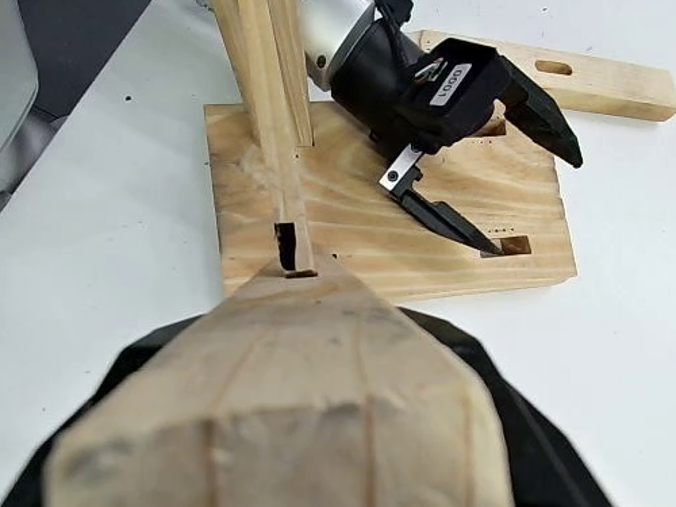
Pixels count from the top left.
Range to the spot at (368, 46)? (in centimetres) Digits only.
21.8
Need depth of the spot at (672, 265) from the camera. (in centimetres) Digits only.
31.0
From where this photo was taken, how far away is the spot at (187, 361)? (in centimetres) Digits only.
6.3
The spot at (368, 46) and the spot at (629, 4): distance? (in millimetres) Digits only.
280
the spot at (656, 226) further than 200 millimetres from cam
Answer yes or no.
yes
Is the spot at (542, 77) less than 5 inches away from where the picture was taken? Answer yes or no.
no
